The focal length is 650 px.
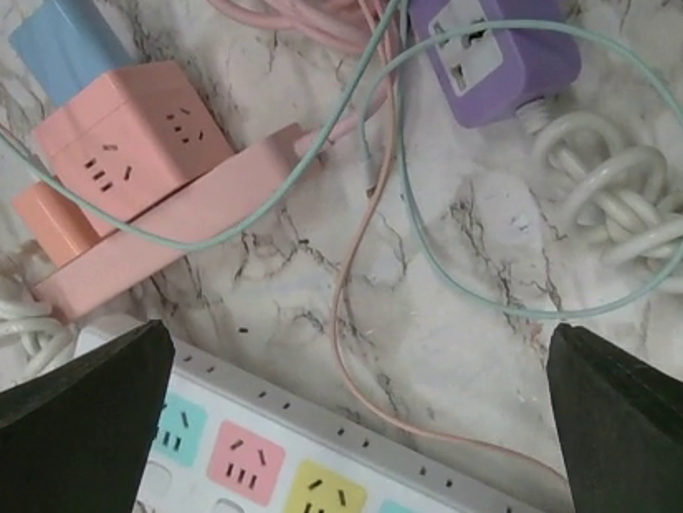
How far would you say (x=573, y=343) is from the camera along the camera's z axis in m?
0.127

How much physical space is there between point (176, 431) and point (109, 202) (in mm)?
113

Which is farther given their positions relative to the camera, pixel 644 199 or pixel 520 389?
pixel 520 389

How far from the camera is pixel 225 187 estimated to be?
301 millimetres

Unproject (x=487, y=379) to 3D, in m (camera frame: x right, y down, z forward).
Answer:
(0.070, 0.059, 0.307)

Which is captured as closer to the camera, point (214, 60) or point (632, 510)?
point (632, 510)

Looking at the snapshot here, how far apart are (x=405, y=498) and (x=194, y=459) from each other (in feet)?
0.345

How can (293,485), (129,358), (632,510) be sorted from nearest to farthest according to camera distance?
(632,510), (129,358), (293,485)

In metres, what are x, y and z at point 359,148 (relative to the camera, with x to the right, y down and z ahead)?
(0.009, -0.053, 0.317)

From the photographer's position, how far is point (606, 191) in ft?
0.828

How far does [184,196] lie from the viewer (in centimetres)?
30.6

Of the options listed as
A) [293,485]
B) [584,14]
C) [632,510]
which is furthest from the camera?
[293,485]

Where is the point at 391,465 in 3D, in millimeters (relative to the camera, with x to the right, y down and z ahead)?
(22, 93, 287)

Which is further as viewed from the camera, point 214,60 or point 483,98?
point 214,60

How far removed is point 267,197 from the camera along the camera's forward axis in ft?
0.966

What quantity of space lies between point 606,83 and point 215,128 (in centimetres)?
19.3

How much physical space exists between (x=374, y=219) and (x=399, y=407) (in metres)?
0.097

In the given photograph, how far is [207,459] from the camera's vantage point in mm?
314

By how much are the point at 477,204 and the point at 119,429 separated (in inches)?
8.35

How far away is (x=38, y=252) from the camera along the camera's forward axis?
366 mm

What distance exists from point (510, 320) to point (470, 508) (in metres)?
0.086

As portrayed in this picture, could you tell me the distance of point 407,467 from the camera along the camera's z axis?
0.289 meters

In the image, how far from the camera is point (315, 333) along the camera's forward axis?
0.344 metres
